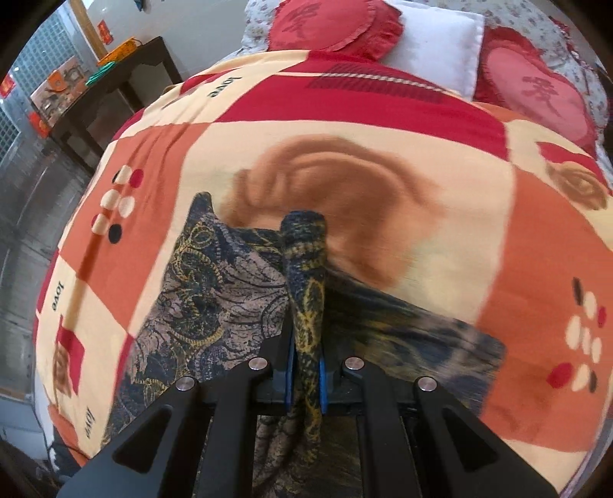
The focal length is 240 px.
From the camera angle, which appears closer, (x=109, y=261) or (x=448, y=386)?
(x=448, y=386)

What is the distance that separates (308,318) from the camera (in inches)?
3.59

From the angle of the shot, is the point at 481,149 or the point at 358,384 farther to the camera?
the point at 481,149

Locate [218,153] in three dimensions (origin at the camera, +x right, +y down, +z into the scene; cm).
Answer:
(-8.7, -10.3, 20.5)

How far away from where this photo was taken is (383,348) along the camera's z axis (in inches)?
4.97

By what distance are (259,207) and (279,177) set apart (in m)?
0.027

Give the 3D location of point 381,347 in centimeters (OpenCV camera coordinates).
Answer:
(4.4, 5.3, 12.7)

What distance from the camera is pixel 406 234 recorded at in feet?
0.434

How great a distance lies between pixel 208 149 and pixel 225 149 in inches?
1.02

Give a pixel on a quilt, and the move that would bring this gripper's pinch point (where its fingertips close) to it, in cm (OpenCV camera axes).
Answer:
[345, 153], offset (2.6, -11.0, 2.5)

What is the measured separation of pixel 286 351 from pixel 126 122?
0.620 meters

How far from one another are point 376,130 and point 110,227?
0.354 m

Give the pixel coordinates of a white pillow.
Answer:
(437,41)

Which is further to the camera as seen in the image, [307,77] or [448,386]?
[307,77]

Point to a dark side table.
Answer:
(127, 72)

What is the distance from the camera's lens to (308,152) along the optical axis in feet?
0.535

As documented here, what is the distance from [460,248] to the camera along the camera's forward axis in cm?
12.9

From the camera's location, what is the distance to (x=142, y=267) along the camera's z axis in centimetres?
21.5

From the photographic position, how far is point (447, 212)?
13.2cm

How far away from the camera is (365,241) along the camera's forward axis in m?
0.139
